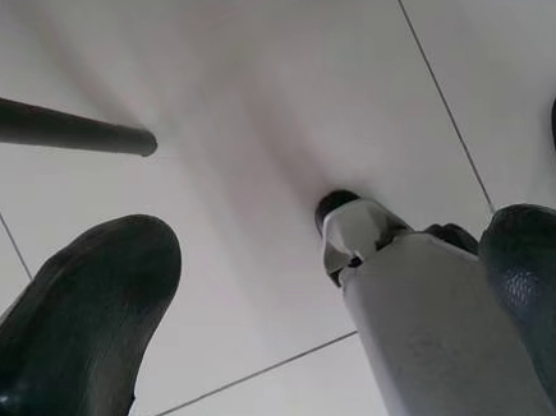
Prompt: Report the depth value at the spot at pixel (436,149).
Response: 62.0 centimeters.

Prompt: How far is the spot at pixel (95,88) from where the picture was taken?
Response: 61.6 centimeters.

Prompt: Estimate the camera's range to the spot at pixel (543,49).
Response: 59.7 centimeters.

Prompt: Next, the distance between the spot at pixel (211,107) and the spot at pixel (543,49).
Response: 39.3 centimeters.

Prompt: So how far away from us is the spot at pixel (413,207) in this picture?
Response: 62.8 centimeters.

Prompt: Tell me the distance from the camera to the spot at pixel (111,15).
Response: 61.0 centimeters.

